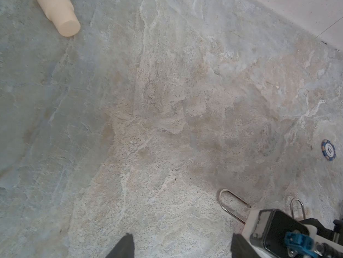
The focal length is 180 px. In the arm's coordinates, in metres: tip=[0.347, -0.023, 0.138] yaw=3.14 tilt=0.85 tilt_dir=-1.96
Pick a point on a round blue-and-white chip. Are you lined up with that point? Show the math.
Round blue-and-white chip: pixel (329, 150)
Going straight down, the gripper lands at: (135, 221)
Gap right in the picture ≈ 0.385 m
Gap up in the picture ≈ 0.111 m
Picture right, in the arm's axes = (cos(yaw), sin(yaw)) = (cos(3.14), sin(3.14)) = (-1.000, 0.002)
Picture up, in the arm's axes = (-sin(yaw), cos(yaw)) = (-0.002, -1.000)
Move = gap right × picture right + gap up × picture up = 0.385 × (-1.000, 0.002) + 0.111 × (-0.002, -1.000) = (-0.385, -0.110) m
Goal = tip + move = (0.347, -0.023) + (-0.385, -0.110) = (-0.038, -0.133) m
Length of the move = √((-0.385)² + (-0.110)²) = 0.400 m
Lined up (within 0.02 m)? 0.400 ≥ 0.02, so no
